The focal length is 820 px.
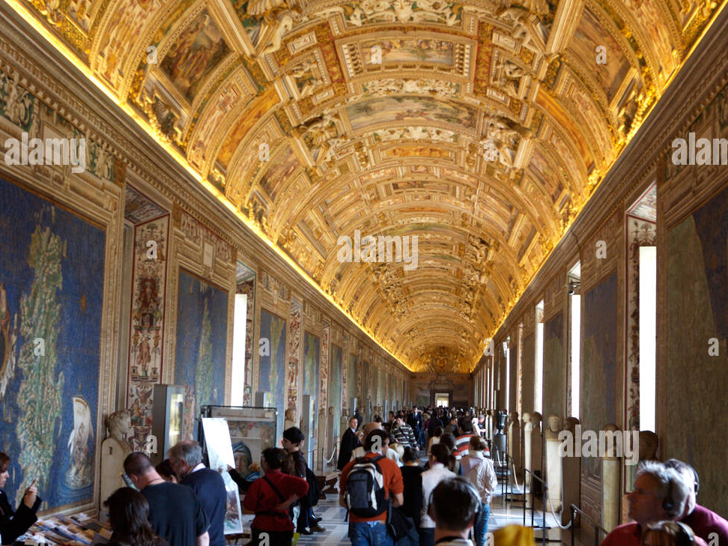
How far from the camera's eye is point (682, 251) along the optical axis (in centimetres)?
1084

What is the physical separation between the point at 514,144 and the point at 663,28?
32.8ft

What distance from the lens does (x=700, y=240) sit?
1006cm

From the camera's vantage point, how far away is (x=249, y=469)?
47.0 feet

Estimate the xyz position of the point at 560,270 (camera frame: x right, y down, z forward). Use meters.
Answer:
(5.37, -0.06, 22.28)

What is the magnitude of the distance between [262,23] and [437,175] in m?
13.0

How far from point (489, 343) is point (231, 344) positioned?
34.1 metres

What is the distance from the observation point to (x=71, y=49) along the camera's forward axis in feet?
35.8

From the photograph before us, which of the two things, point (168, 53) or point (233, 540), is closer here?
point (233, 540)

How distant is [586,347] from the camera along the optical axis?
18.0 meters

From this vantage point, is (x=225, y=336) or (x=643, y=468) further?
(x=225, y=336)

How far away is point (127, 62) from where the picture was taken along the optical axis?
12.8 meters

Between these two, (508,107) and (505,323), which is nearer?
(508,107)

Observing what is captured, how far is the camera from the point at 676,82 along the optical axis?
35.7 feet

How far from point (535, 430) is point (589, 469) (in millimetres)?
5644

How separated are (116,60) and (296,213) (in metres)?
12.4

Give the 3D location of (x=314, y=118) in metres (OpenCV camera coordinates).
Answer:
(-1.22, -3.84, 20.44)

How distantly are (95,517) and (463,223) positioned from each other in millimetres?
23031

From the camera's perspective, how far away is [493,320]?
154 ft

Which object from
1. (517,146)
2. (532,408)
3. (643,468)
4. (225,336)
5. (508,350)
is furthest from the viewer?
(508,350)

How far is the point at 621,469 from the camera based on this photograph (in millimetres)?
13748

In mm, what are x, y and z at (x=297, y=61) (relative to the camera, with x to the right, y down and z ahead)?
(-1393, -4447, 17329)

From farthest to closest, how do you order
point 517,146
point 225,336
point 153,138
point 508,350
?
1. point 508,350
2. point 517,146
3. point 225,336
4. point 153,138
